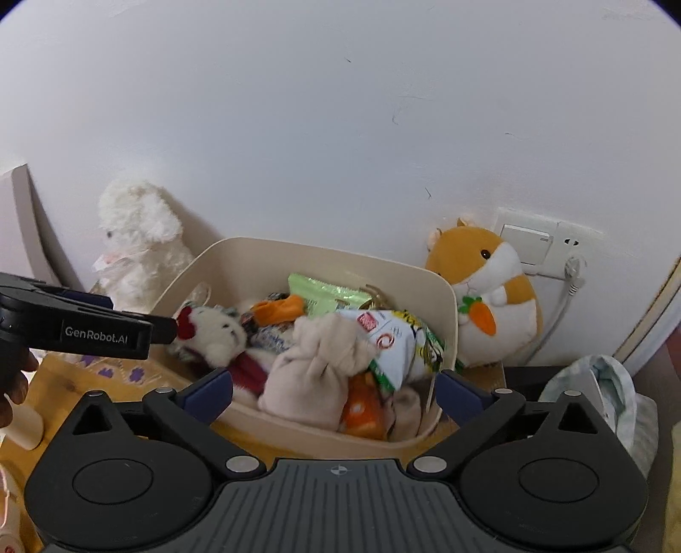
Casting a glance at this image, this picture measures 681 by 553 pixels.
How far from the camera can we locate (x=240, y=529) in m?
0.040

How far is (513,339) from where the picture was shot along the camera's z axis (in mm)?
321

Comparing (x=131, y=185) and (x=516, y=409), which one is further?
(x=131, y=185)

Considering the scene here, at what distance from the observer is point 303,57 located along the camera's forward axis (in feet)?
0.817

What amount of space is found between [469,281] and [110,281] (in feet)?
1.479

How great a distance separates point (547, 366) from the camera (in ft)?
1.446

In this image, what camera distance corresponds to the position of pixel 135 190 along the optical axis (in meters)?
0.315

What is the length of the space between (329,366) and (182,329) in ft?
0.454

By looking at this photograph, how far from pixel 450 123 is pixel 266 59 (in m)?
0.202

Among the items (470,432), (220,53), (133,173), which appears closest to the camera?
(470,432)

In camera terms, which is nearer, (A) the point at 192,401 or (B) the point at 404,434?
(A) the point at 192,401

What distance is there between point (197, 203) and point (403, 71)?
0.302m

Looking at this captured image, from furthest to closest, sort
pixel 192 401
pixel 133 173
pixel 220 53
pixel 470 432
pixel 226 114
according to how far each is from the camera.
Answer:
pixel 133 173, pixel 226 114, pixel 220 53, pixel 192 401, pixel 470 432

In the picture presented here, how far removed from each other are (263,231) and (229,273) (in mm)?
71

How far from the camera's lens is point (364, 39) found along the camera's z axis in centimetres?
23.0

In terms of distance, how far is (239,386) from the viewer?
27.3 centimetres

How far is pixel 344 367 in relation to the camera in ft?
0.822

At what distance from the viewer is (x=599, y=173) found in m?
0.267

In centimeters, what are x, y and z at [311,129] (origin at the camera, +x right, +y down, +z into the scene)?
(-2.8, -18.2, 30.6)

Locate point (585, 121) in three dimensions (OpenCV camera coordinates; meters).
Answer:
(0.276, -0.199, 0.232)

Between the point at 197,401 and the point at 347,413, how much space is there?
7.04 inches

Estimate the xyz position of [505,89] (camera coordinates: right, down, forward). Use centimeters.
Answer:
(16.9, -21.3, 23.8)

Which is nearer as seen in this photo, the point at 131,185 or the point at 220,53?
the point at 220,53
